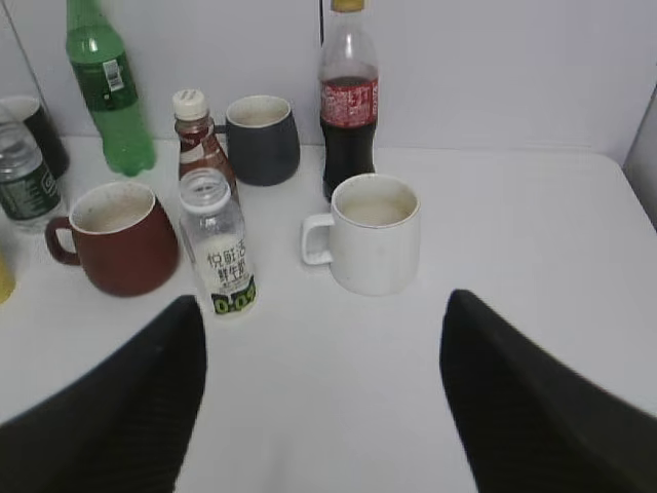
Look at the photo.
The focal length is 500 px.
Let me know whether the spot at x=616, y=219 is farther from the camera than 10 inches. Yes
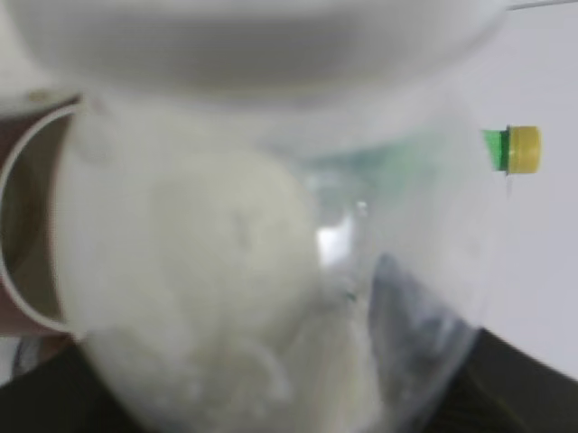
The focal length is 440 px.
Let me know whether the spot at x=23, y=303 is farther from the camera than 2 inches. Yes
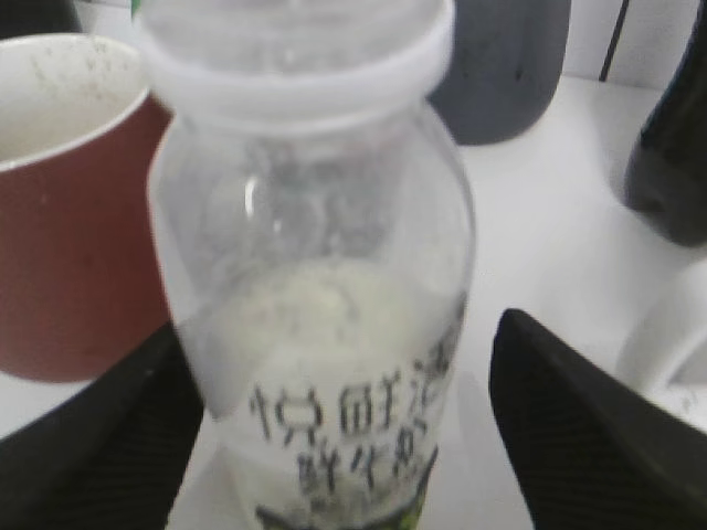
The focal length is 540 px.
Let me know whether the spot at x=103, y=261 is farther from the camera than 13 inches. No
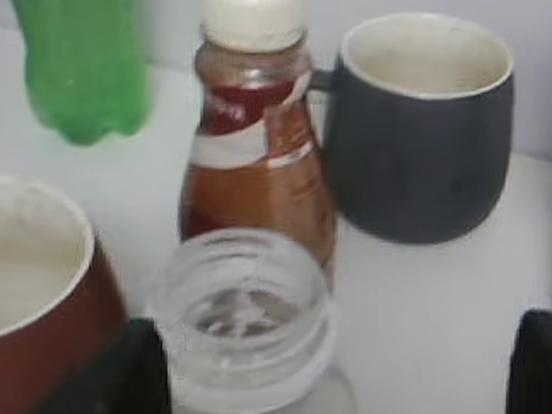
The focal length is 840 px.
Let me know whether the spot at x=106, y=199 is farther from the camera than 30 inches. No
